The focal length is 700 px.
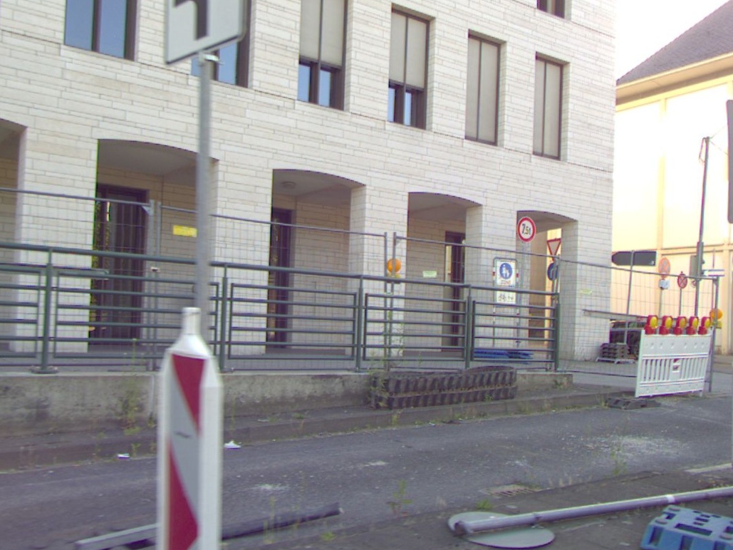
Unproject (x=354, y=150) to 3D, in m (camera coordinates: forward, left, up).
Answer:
(15.46, 0.32, 2.59)

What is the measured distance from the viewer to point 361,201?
15591 millimetres

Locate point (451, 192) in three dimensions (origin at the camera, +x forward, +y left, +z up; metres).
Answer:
(17.42, -1.99, 1.92)

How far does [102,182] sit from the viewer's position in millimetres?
14982

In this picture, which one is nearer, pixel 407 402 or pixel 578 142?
pixel 407 402

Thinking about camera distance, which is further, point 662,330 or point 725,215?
point 662,330

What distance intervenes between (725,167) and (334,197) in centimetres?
1320

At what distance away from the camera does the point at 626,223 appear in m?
34.1

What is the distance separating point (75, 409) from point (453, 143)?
41.2 ft

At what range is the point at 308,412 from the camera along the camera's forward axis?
790cm

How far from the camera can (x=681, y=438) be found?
27.0 feet

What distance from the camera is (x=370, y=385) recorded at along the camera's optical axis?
8.85 metres

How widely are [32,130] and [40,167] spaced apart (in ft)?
1.95

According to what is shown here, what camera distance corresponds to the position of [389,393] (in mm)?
8756

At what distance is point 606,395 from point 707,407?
131cm

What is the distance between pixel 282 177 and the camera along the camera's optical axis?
16.1m

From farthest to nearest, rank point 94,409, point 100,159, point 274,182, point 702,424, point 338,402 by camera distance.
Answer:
point 274,182 → point 100,159 → point 702,424 → point 338,402 → point 94,409

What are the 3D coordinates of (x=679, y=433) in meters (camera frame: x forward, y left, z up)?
(8.45, -3.50, -1.73)

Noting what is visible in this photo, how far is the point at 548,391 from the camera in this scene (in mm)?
10492

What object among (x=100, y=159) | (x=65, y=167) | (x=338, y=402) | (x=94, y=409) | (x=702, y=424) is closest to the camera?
(x=94, y=409)

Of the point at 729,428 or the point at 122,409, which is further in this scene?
the point at 122,409

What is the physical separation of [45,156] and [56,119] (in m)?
0.66

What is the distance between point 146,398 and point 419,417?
3336mm
